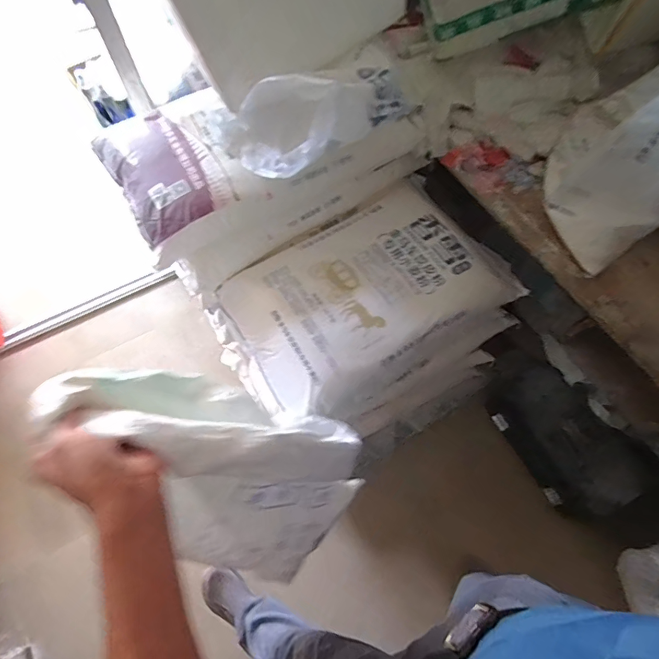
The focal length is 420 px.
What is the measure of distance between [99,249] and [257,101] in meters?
1.319

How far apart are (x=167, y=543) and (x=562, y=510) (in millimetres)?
1404

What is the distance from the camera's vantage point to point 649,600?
4.143ft

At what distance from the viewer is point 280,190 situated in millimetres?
1017

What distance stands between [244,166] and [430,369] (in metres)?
0.805

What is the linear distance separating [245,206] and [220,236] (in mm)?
96

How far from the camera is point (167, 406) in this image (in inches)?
19.07

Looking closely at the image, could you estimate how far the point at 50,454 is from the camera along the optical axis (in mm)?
346

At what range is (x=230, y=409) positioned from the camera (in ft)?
1.854

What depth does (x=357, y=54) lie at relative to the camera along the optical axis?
0.899 m

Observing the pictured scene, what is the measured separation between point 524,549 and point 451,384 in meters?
0.599

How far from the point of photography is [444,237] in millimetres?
1135

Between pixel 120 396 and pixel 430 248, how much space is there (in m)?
0.879

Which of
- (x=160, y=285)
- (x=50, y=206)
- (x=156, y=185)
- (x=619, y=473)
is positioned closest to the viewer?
(x=156, y=185)

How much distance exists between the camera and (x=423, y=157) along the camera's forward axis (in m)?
1.253

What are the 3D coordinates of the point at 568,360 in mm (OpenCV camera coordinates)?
(723, 92, 1263)

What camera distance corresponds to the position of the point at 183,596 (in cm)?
36.5

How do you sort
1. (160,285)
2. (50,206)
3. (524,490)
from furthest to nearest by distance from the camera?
(50,206) → (160,285) → (524,490)

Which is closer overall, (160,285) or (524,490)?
(524,490)

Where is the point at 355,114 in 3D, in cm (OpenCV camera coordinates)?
(4.9, -39.9, 77.6)

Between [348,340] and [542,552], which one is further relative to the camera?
[542,552]

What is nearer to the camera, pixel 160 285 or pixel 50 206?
pixel 160 285

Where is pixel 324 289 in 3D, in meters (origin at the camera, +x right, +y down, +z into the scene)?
(-0.014, -0.101, 1.055)
